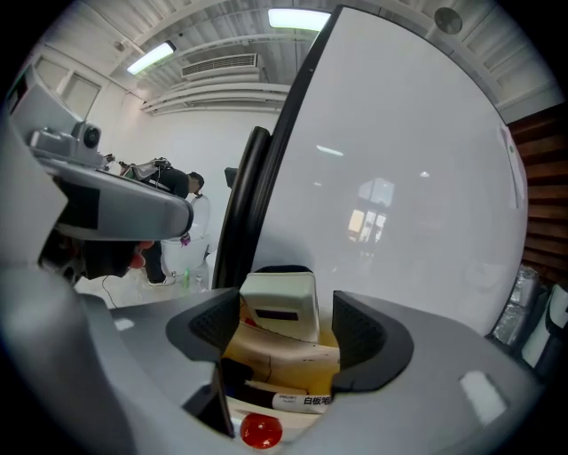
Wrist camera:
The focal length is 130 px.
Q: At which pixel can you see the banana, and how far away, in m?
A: No banana in view
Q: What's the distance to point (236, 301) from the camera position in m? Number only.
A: 0.061
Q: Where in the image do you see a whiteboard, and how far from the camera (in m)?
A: (398, 178), 0.113 metres
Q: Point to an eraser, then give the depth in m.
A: (282, 307), 0.060 metres
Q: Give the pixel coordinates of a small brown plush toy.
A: Can't see any small brown plush toy
